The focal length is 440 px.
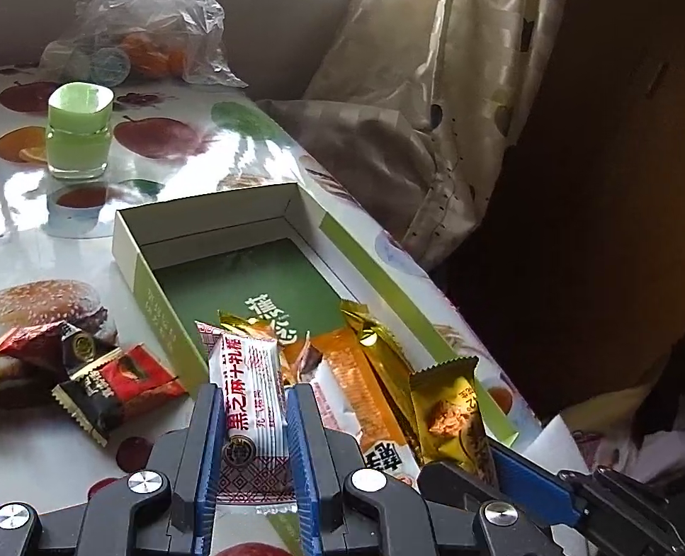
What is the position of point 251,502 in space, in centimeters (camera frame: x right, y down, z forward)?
(-2.2, 6.1, 10.5)

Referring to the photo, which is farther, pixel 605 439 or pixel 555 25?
pixel 605 439

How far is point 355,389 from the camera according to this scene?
248 millimetres

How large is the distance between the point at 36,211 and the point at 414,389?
0.886 ft

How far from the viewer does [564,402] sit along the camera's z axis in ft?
2.983

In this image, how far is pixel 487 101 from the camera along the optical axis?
643 mm

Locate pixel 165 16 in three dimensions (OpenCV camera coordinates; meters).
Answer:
(-0.174, -0.285, 0.379)

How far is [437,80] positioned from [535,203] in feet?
1.365

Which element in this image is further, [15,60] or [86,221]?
[15,60]

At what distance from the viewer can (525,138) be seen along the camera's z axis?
825 mm

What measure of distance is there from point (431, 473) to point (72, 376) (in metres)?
0.159

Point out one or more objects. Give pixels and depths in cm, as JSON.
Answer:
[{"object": "white snack bar", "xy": [254, 400], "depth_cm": 12.1}]

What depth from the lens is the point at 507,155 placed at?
845 mm

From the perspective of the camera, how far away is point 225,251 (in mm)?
293

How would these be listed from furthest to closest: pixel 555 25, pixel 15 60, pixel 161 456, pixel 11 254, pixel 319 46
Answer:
pixel 319 46 → pixel 555 25 → pixel 15 60 → pixel 11 254 → pixel 161 456

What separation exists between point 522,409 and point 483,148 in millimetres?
479

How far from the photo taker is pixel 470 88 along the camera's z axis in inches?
25.01

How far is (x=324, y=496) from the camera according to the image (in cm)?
7.4
